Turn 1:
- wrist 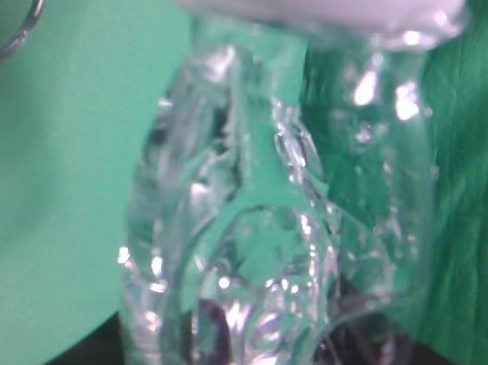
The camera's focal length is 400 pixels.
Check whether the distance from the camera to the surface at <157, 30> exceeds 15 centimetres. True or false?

True

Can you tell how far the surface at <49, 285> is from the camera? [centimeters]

19.3 centimetres

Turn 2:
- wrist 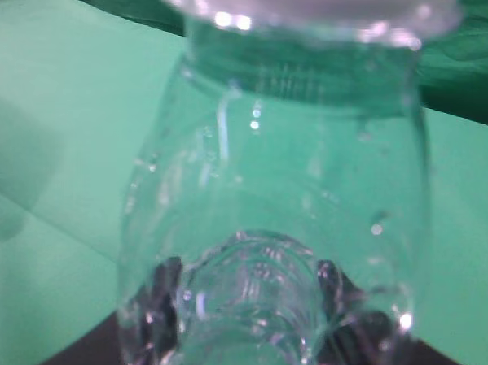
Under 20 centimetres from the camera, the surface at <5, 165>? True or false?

False

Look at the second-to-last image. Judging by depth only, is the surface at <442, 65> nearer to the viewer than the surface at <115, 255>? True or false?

False

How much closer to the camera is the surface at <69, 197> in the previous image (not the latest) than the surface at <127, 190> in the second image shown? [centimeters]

12.0 centimetres

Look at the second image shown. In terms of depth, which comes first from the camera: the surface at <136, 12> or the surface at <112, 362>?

The surface at <112, 362>

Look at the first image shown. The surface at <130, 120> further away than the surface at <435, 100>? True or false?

False

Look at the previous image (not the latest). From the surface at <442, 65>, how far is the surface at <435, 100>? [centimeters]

3.5 centimetres

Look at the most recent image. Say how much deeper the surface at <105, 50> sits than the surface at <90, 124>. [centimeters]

14.3 centimetres

